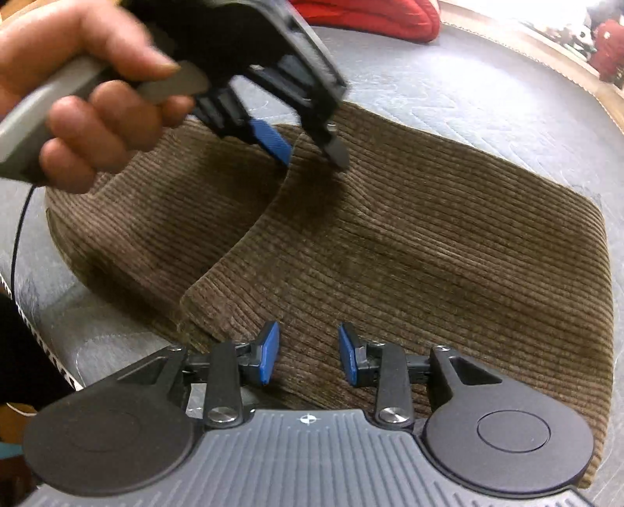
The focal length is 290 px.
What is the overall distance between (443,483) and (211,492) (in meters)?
0.04

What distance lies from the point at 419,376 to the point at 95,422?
3.82 inches

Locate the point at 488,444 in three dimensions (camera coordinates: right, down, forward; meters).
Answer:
(0.037, 0.037, 0.045)

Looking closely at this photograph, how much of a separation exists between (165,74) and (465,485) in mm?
175

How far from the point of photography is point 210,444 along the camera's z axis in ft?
0.16

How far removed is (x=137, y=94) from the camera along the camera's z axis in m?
0.11

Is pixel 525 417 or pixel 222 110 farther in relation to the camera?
pixel 222 110

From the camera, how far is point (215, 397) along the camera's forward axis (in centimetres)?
6.7

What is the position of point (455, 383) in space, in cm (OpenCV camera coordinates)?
(4.0, 3.1, 6.9)

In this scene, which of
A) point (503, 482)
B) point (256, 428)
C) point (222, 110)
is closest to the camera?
point (503, 482)

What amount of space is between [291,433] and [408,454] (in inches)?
0.98

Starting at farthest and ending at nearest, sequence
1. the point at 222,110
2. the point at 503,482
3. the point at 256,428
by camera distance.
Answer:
the point at 222,110 > the point at 256,428 > the point at 503,482

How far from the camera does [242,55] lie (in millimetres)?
124

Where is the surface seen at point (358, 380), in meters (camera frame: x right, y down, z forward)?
(0.016, 0.038, 0.095)

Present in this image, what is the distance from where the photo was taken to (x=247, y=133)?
21.2 centimetres

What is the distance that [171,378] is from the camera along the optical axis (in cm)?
7.2

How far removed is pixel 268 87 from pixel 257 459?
172 mm

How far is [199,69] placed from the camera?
0.13 metres

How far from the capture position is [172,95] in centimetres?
12.3

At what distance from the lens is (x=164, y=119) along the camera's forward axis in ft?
0.42

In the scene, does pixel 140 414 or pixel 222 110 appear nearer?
pixel 140 414
